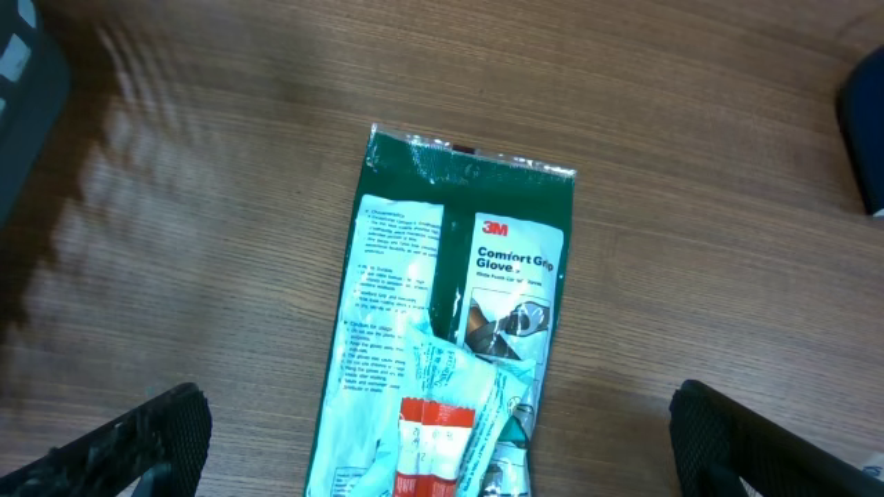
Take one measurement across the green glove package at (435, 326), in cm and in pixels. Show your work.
True size ~ 12.5 cm
Edge pixels: (338, 310), (548, 345)
Size in pixels = sqrt((548 - 338)**2 + (345 - 310)**2) = 213 px
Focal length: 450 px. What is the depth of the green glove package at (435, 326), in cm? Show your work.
Distance from the camera = focal length * true size / size in pixels = 450 * 12.5 / 213 = 26.4 cm
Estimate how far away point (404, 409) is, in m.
0.203
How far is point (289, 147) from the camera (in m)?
0.281
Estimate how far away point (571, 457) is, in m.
0.275
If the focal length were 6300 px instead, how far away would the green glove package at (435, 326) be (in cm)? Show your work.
Distance from the camera = focal length * true size / size in pixels = 6300 * 12.5 / 213 = 369.7 cm
